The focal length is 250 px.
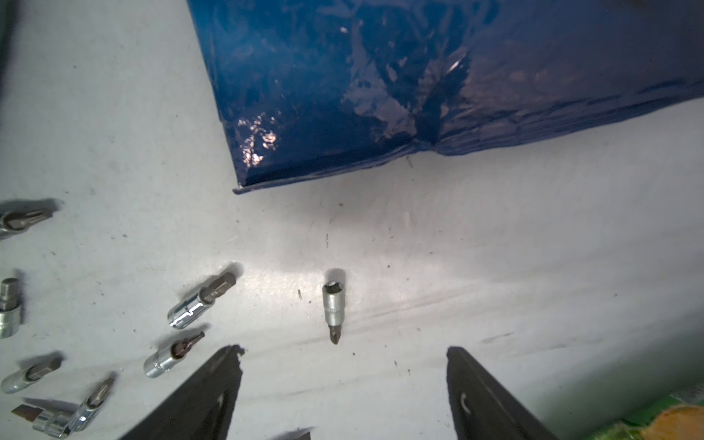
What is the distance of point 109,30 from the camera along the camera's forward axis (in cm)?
9.7

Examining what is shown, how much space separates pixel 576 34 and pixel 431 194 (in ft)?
0.21

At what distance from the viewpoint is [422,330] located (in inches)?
5.16

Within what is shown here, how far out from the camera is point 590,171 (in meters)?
0.11

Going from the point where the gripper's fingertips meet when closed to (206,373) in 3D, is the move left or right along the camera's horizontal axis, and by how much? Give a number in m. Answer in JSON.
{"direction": "left", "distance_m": 0.043}

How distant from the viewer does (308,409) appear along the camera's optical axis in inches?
5.87

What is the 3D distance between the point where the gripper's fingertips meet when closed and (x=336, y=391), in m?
0.07

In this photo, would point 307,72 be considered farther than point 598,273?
No

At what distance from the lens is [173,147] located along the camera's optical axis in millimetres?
108

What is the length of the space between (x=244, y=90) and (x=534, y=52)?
9.7 cm

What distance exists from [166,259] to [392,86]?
0.421 feet

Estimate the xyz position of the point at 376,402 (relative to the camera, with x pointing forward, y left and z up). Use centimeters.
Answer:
(14.6, -2.0, -10.0)

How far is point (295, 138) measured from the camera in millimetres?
93

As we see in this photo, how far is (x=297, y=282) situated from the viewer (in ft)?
0.41

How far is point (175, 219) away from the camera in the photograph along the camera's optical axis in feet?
0.39

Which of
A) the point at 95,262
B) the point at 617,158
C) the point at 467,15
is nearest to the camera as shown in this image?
the point at 467,15

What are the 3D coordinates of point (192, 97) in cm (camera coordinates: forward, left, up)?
(10.3, 6.3, 4.8)

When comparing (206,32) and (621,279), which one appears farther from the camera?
(621,279)

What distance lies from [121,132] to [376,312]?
141 mm

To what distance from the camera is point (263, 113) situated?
0.294ft

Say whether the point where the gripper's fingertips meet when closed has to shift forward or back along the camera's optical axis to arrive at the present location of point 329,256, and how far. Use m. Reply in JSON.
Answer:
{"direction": "forward", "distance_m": 0.026}

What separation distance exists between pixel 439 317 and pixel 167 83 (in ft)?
0.53

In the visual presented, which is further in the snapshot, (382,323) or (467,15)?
(382,323)

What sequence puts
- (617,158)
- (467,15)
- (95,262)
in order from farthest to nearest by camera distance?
1. (95,262)
2. (617,158)
3. (467,15)

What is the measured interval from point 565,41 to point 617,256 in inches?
3.86

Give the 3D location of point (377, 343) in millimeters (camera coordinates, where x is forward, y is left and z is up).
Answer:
(134, -19, -63)

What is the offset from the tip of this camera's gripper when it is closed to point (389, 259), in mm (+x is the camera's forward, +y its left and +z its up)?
(25, -22, 33)
